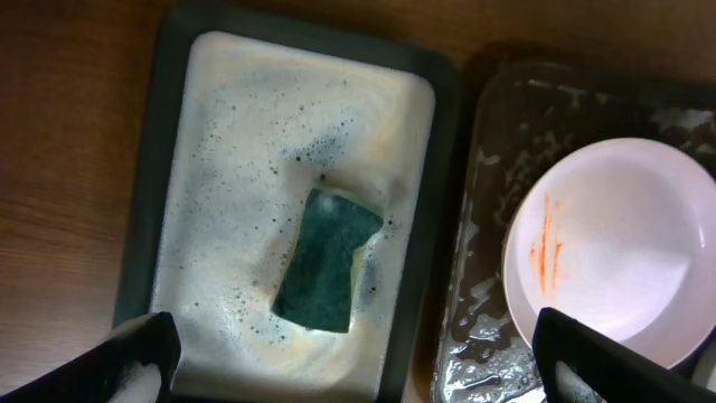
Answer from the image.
Prompt: Is moving up or moving down in the wrist cam view what aims the gripper at the wet tray seen at x=553, y=106?
Response: I'd say up.

Prompt: Which way must you shift to be aligned with the soft green sponge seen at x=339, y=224: left or right?
Response: Pretty sure it's left.

Prompt: does the gripper need to shift left to line up with the wet tray seen at x=553, y=106
Response: Nope

Prompt: How far should I advance the hand so its fingertips are level with the soft green sponge? Use inches.
Response: 5.2 in more.

Prompt: Distance of the wet tray seen at x=553, y=106 from the lens? Use inches.
Response: Approximately 10.9 in.

